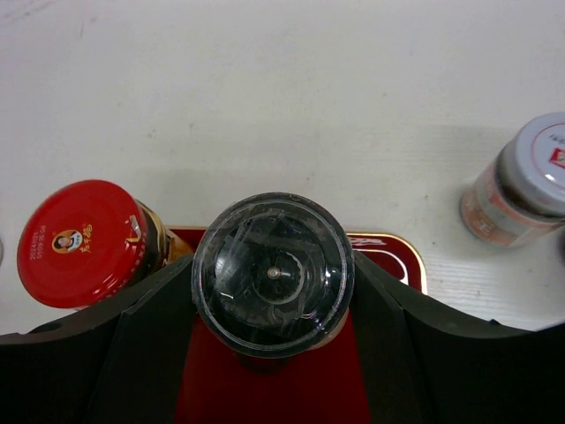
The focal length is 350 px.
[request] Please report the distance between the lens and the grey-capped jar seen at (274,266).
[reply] About 13.0 cm
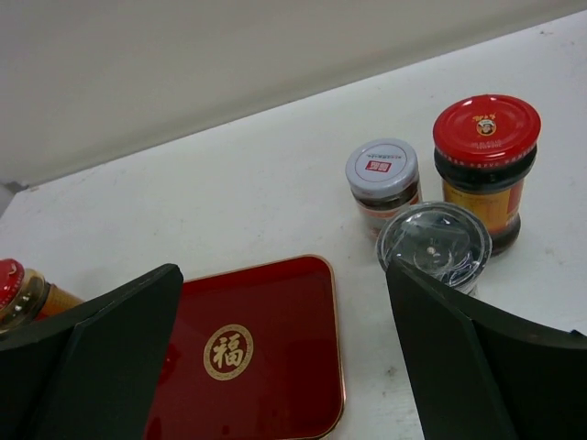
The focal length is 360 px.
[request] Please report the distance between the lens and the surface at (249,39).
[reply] About 52.9 cm
